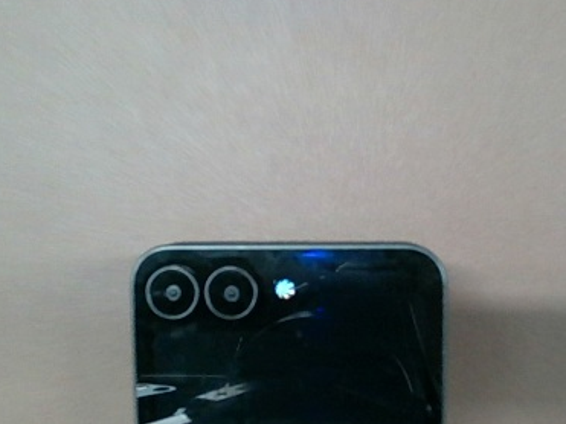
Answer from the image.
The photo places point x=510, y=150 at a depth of 0.181 meters.
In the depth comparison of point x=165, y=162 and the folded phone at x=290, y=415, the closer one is the folded phone at x=290, y=415.
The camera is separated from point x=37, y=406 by 0.196 meters.
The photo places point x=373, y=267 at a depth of 0.134 meters.
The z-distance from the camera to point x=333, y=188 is 0.187 meters.
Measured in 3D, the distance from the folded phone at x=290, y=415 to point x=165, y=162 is 0.094 meters.
